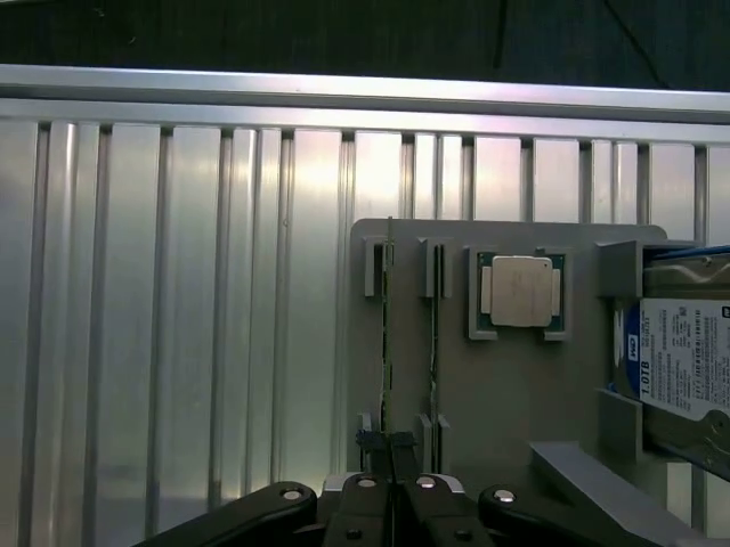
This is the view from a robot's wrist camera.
front-most of point (557, 73), point (540, 161)	Point (540, 161).
front-most of point (592, 72), point (373, 424)	Point (373, 424).
lens-to-point (595, 328) distance	28.8 cm.
